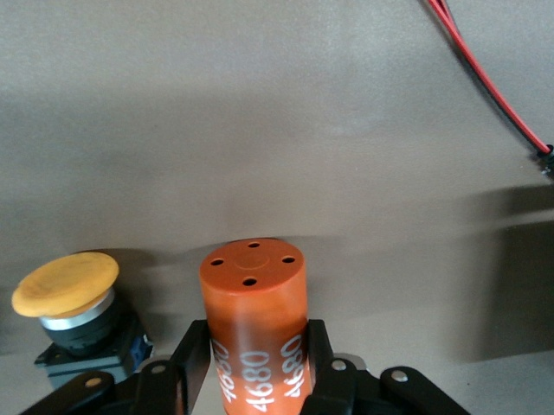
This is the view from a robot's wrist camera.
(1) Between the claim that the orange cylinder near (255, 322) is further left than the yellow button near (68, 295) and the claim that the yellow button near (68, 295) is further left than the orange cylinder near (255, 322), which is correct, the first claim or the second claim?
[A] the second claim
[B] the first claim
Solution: [A] the second claim
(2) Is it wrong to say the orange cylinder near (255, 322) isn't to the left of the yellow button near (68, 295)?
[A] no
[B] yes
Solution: [A] no
